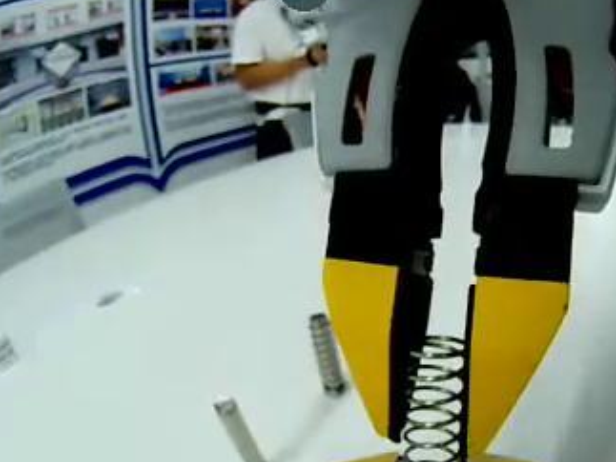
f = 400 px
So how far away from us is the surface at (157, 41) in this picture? 207.3 centimetres
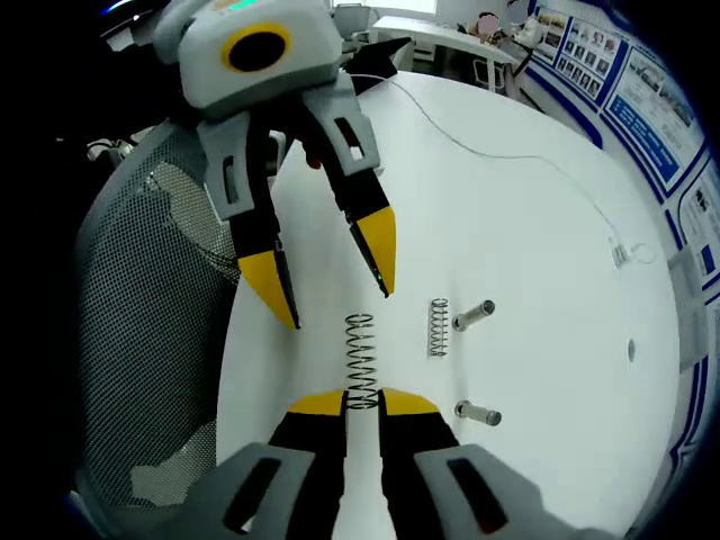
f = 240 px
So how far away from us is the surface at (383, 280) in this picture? 13.0 centimetres
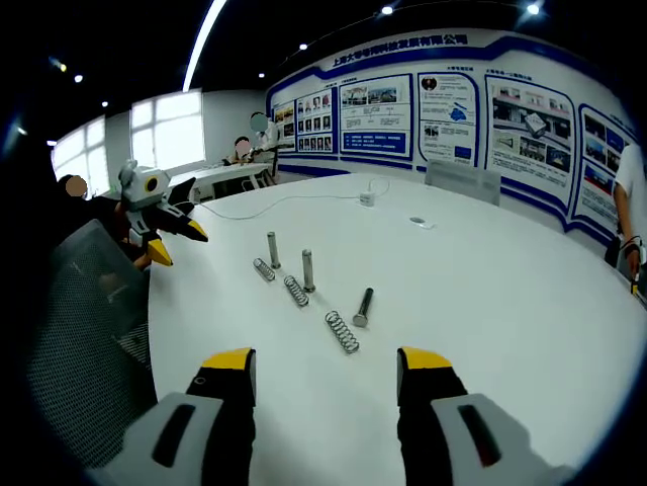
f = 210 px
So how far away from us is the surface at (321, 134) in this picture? 307.5 centimetres
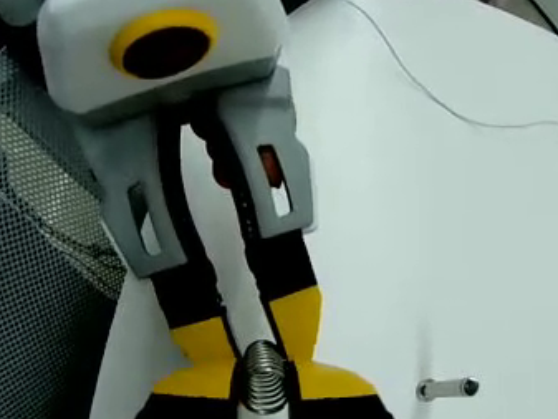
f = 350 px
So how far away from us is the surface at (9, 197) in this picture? 17.5 centimetres
